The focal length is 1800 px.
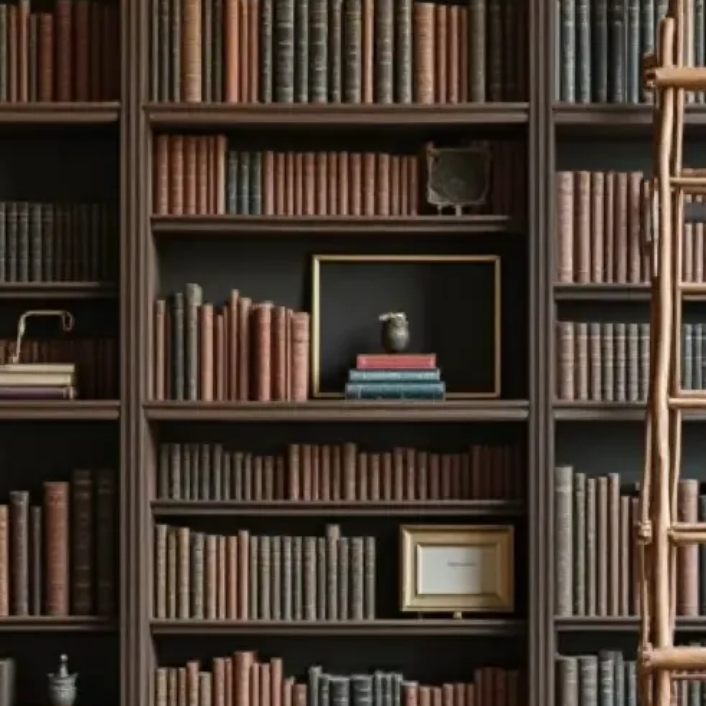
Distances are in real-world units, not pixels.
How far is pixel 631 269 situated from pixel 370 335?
688 millimetres

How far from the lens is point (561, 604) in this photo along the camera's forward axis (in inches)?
167

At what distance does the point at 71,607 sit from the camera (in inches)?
170

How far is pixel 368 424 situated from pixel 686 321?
2.75 ft

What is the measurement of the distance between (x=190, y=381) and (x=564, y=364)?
0.90m

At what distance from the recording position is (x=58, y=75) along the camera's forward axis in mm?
4405

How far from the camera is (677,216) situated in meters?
4.16

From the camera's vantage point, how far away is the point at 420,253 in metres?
4.55

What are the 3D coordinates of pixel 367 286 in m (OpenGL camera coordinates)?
(0.04, 0.17, -4.56)

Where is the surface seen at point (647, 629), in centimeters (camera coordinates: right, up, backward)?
(64, -60, -388)

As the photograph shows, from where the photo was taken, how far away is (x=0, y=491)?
459 cm

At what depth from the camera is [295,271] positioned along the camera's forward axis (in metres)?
4.57

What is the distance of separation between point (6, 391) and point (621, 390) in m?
1.47

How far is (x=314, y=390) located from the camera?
447 centimetres

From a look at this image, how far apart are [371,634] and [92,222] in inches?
47.7

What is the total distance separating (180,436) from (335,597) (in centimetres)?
60

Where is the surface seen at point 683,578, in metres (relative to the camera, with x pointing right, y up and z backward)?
(0.78, -0.53, -4.22)

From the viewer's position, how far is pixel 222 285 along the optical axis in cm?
458
